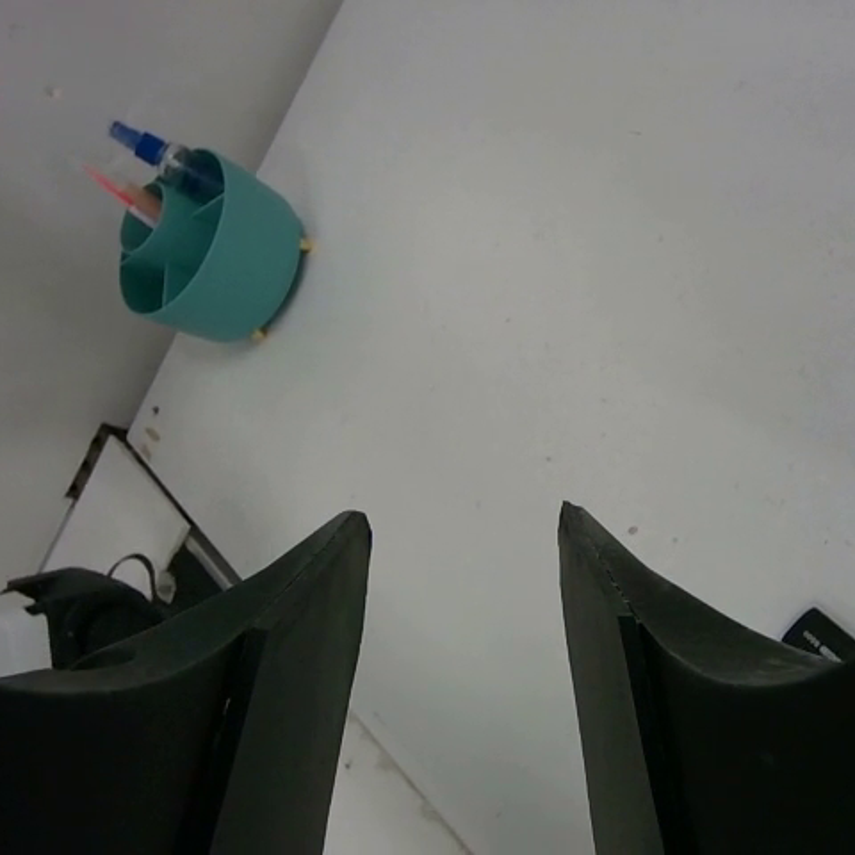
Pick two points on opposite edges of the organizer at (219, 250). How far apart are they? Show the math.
Actual size ≈ 13.8 cm
Edges: (160, 323), (259, 182)
Size in pixels = √((259 − 160)² + (323 − 182)²) = 172 px
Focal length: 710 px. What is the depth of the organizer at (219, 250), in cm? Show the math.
Distance = focal length × actual size ÷ size in pixels = 710 × 13.8 ÷ 172 = 57.0 cm
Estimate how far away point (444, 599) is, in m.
0.449
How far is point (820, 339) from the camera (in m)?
0.355
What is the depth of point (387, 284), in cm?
54.7
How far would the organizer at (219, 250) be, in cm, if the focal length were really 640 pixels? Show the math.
Distance = focal length × actual size ÷ size in pixels = 640 × 13.8 ÷ 172 = 51.3 cm
